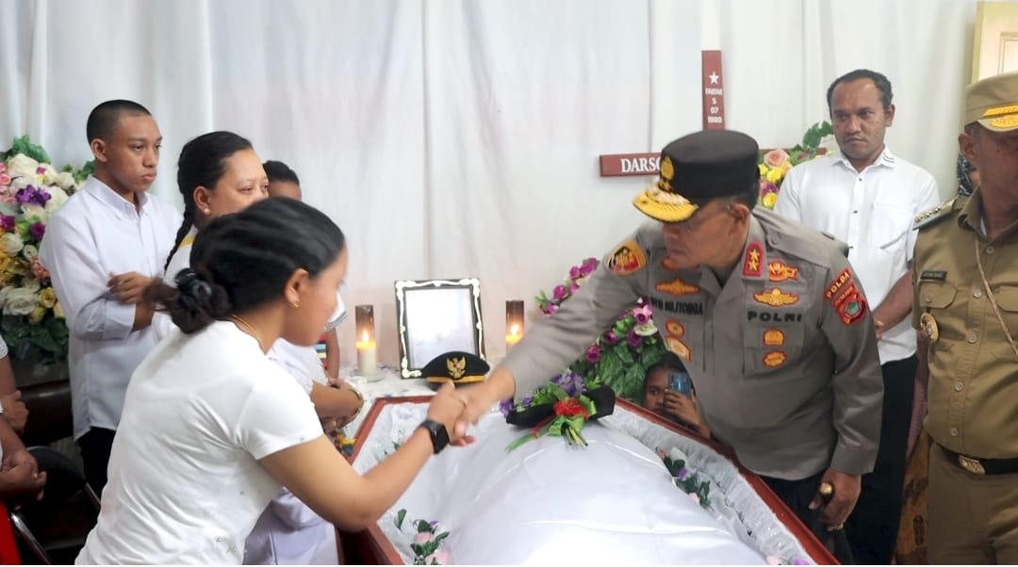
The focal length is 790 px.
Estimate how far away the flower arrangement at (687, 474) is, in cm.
199.2
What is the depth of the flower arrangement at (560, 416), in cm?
215.4
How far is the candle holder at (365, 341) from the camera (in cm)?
330.3
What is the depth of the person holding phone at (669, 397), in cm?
285.7
